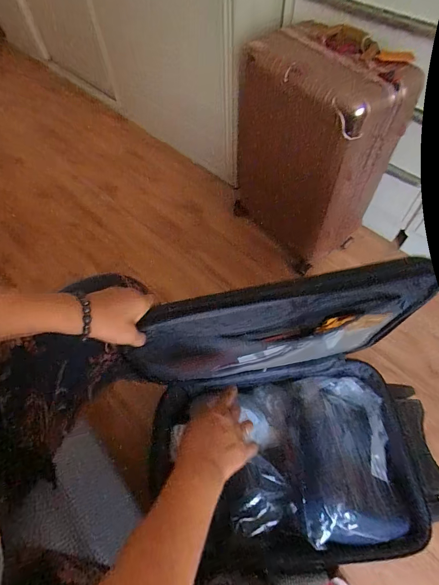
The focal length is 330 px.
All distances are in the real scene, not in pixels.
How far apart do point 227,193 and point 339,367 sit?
849 millimetres

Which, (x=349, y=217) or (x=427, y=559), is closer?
(x=427, y=559)

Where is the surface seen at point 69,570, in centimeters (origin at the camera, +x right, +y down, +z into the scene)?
(-15.6, 28.8, 33.9)

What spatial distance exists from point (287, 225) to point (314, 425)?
616 millimetres

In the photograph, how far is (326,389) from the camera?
2.456ft

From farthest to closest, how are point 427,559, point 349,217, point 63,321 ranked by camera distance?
point 349,217, point 427,559, point 63,321

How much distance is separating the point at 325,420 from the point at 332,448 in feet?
0.17

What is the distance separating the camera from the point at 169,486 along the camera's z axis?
32.9 centimetres

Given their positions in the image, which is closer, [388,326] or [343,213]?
[388,326]

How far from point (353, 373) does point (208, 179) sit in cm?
90.6

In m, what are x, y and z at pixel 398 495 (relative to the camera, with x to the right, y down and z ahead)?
(0.350, 0.397, 0.638)

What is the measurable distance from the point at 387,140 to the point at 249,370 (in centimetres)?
59.7

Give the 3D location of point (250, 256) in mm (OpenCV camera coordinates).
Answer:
(106, -124, 1130)

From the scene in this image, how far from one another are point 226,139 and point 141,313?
3.111 ft

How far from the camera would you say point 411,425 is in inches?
27.03

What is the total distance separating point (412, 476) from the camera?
0.65 metres

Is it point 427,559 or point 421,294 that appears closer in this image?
point 421,294

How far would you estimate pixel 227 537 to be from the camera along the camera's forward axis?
2.033ft

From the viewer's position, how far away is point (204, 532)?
305 mm

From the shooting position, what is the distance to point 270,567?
1.958ft

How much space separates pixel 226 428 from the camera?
16.42 inches

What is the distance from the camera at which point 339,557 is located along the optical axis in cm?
58.4

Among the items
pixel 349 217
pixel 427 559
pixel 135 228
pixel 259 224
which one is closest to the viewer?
pixel 427 559
